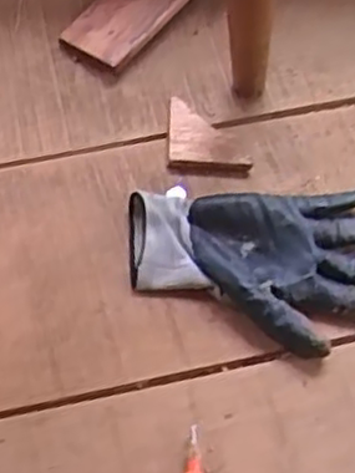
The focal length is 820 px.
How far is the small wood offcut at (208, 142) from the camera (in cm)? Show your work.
Edges: (167, 158), (251, 159)
Physical size ≈ 7.1 cm
Size in pixels = √((251 - 167)² + (159 - 158)²) = 84 px
Depth = focal length · physical size / size in pixels = 820 · 7.1 / 84 = 69.3 cm
